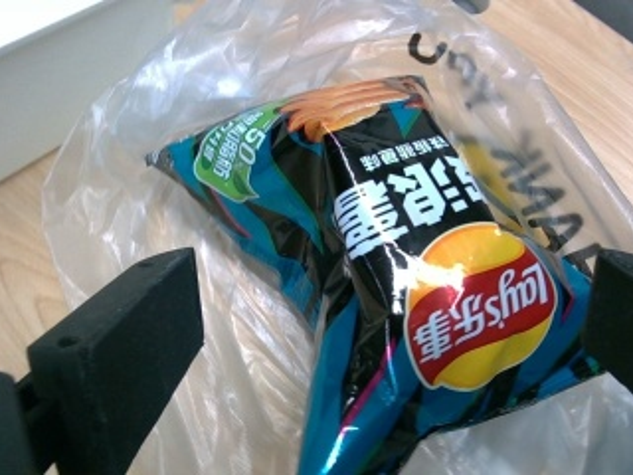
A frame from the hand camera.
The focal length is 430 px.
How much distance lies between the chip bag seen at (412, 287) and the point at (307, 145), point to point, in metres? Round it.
Roughly 0.07 metres
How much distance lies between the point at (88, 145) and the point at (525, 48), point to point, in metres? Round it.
Roughly 0.33 metres
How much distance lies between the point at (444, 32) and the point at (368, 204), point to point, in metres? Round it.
Roughly 0.17 metres
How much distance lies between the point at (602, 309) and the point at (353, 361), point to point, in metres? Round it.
Roughly 0.08 metres
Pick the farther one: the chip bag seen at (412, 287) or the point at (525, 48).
The point at (525, 48)
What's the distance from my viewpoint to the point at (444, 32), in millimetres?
Roughly 253 millimetres
